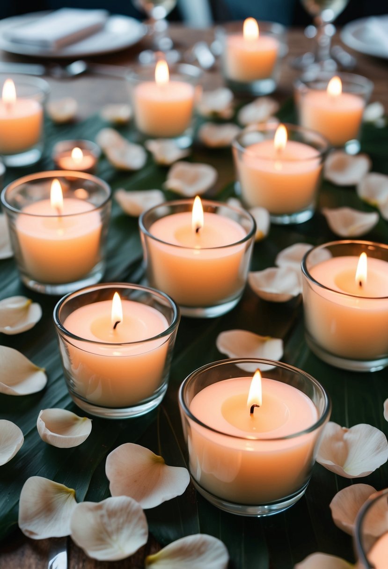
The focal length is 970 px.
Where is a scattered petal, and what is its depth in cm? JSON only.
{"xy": [144, 476], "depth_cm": 50.2}
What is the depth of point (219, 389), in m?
0.512
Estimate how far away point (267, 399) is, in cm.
50.8
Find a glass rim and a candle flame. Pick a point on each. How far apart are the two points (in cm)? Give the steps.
Glass rim: at (262, 361), depth ≈ 51.3 cm
Candle flame: at (255, 391), depth ≈ 49.3 cm
Offset across the image ≈ 1.4 cm
Depth offset = 51.3 - 49.3 = 2.0 cm
Distance = sqrt(offset across the image^2 + depth offset^2) = sqrt(1.4^2 + 2.0^2) = 2.4 cm
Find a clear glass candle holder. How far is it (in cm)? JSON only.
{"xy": [248, 439], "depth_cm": 45.8}
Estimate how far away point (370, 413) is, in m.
0.558
